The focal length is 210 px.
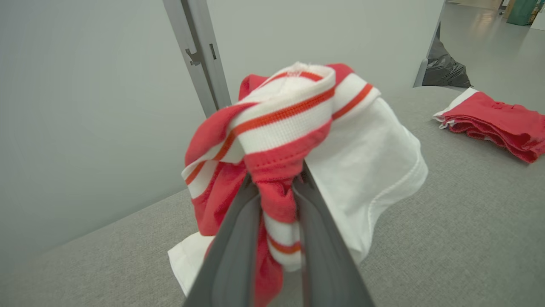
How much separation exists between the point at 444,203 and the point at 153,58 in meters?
0.560

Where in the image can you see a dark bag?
[444,68]

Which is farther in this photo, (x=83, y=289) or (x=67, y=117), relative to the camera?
(x=67, y=117)

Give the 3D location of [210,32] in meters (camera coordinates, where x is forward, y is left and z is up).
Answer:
(0.457, 0.138, 0.255)

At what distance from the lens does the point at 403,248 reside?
221 mm

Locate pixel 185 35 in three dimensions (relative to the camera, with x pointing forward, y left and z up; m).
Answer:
(0.438, 0.186, 0.239)

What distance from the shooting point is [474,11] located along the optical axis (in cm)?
259.2

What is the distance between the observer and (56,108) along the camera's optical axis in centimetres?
38.2

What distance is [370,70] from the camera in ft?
2.629

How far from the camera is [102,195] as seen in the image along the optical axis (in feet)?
1.701

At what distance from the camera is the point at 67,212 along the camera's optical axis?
0.492 metres

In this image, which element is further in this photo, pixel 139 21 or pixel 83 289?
pixel 139 21

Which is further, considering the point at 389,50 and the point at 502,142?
the point at 389,50

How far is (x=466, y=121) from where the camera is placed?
1.075ft

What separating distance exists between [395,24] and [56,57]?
96.2cm

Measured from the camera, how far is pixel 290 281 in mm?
209

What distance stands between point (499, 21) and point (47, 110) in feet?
12.787

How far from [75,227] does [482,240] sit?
2.697 feet

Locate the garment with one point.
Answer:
[290,119]
